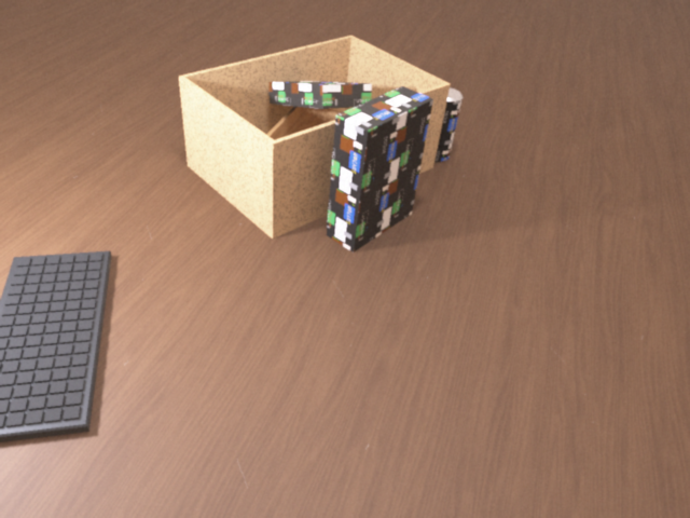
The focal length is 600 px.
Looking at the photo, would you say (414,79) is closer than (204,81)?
No

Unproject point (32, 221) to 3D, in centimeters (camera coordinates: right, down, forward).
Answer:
(-48.5, -5.8, 92.9)

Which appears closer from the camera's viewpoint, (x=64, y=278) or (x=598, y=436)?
(x=598, y=436)

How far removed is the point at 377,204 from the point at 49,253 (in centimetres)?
49.3

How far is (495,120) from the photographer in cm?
133.1

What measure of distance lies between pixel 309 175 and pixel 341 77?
381 millimetres

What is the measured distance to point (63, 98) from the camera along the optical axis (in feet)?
4.07

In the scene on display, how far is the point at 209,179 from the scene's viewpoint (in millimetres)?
1038

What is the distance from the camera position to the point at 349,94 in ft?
3.29

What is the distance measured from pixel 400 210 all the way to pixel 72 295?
51.0 cm

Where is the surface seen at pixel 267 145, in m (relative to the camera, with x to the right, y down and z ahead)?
(-0.109, -0.161, 0.848)

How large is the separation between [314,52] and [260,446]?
0.76 m

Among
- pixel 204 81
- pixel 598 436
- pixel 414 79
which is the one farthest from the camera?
pixel 414 79

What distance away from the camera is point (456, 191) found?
1096 millimetres

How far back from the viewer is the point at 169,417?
68.4 centimetres

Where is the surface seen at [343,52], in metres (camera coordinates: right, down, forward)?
(-0.003, -0.409, 1.183)

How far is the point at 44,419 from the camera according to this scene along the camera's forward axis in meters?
0.65

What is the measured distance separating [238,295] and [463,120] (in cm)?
72.0

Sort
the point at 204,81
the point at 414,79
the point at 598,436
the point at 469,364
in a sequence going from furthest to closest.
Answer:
the point at 414,79
the point at 204,81
the point at 469,364
the point at 598,436

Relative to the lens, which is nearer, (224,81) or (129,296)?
(129,296)

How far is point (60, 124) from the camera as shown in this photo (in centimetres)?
116.0

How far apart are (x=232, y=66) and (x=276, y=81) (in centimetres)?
10.6

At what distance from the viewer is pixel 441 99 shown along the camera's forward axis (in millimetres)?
1051
